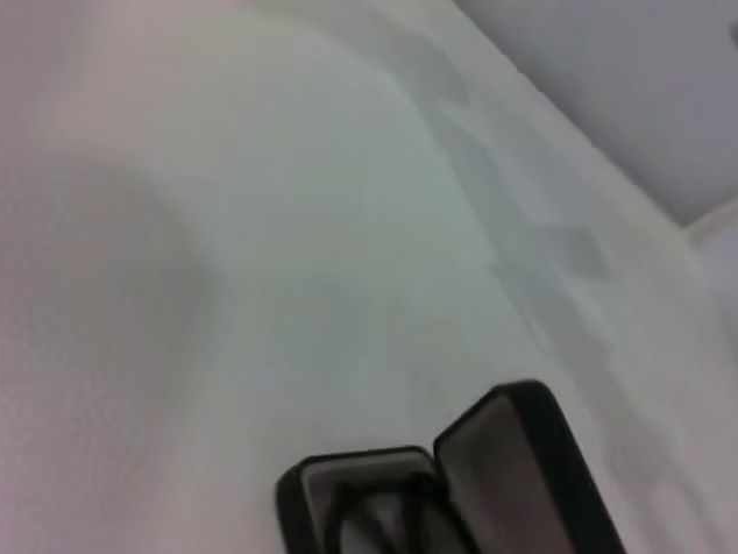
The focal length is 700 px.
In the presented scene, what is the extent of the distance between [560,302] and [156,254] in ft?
0.91

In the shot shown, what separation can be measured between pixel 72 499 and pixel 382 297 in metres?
0.15

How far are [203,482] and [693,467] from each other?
14.13 inches

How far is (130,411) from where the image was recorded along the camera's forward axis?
0.19 metres

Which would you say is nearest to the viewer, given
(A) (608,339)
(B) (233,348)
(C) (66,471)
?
(C) (66,471)

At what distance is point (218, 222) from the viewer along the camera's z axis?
246 millimetres

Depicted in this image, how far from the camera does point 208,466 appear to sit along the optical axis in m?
0.20

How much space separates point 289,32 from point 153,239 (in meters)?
0.16

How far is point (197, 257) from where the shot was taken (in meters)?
0.23

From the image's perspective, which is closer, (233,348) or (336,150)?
(233,348)

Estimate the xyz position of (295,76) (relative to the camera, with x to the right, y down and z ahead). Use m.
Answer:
(-0.034, -0.092, 0.325)

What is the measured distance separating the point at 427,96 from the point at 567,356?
0.17 m

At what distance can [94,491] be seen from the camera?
17.5 cm

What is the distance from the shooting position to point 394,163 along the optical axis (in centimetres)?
35.7

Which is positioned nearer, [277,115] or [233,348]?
[233,348]

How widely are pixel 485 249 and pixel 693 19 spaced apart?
33.2 cm

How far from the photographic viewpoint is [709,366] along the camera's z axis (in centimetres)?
57.3

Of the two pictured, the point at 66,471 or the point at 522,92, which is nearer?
the point at 66,471

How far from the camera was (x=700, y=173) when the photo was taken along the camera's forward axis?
67.2 cm

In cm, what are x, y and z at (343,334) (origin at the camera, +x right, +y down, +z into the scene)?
(-1.0, 2.2, 26.8)

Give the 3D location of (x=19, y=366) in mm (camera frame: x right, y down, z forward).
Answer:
(-86, 22, 175)

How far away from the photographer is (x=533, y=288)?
41.0 cm

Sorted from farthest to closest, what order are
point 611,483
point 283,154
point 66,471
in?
point 611,483 → point 283,154 → point 66,471
